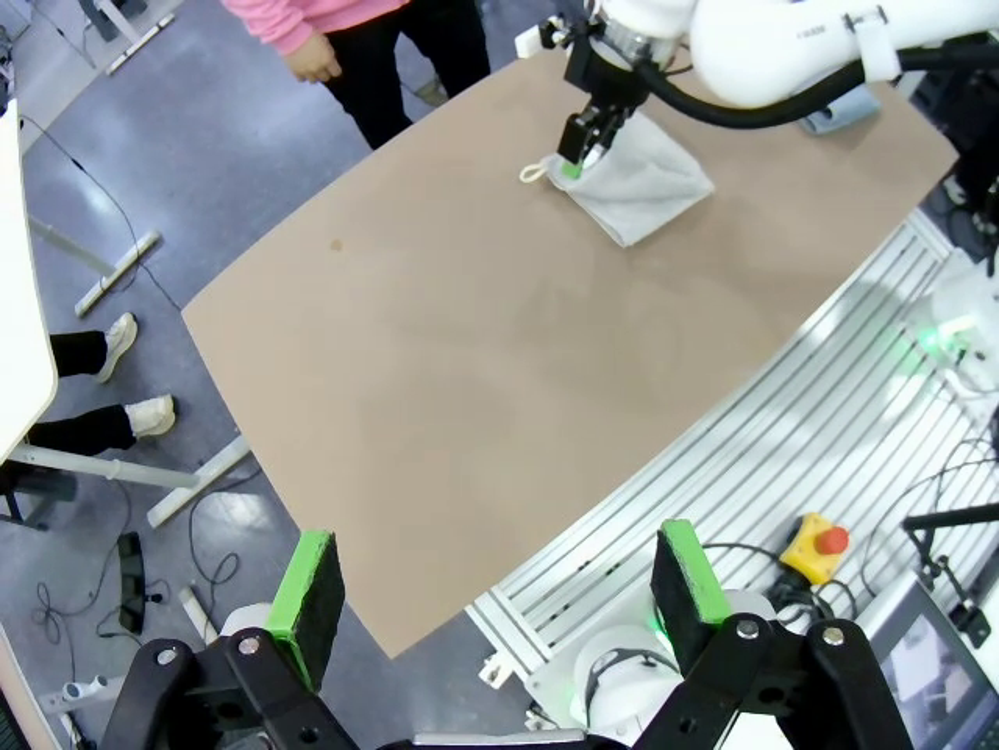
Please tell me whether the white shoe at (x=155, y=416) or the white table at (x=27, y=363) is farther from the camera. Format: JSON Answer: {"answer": "white shoe"}
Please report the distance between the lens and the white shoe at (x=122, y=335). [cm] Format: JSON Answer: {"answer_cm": 176}
